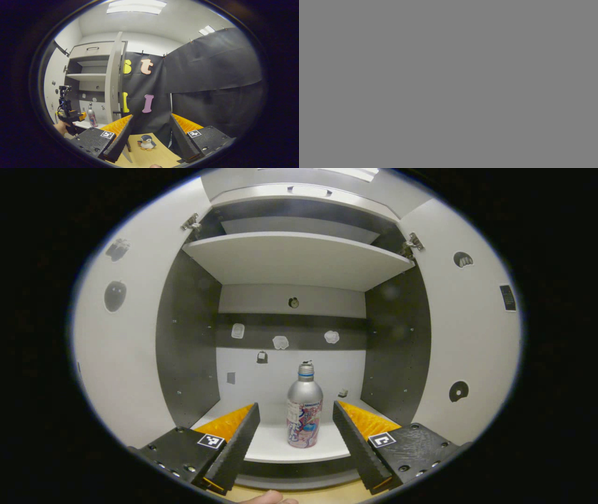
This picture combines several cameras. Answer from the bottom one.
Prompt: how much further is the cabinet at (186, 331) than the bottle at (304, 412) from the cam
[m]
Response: 0.050 m

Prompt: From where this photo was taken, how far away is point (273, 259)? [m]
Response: 0.281 m

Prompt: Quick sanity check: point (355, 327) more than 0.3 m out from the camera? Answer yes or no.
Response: yes

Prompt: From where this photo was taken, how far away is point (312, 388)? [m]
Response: 0.219 m

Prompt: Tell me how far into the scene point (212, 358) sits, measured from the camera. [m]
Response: 0.393 m

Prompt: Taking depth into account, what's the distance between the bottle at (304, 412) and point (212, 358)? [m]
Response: 0.332 m

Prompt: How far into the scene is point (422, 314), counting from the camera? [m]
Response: 0.232 m

